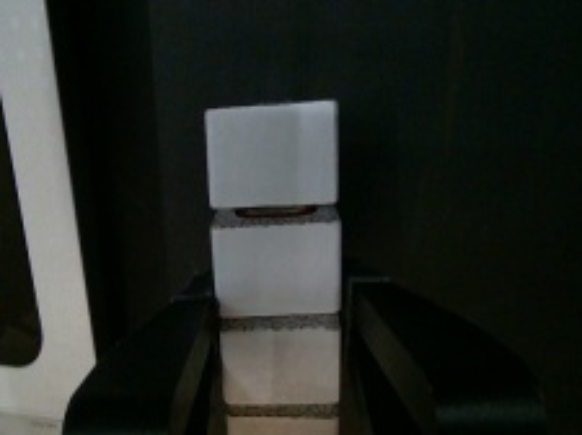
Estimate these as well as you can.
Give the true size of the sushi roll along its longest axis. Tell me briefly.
Roughly 3.4cm at its longest.
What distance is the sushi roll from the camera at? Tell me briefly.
Its depth is about 10.9cm.
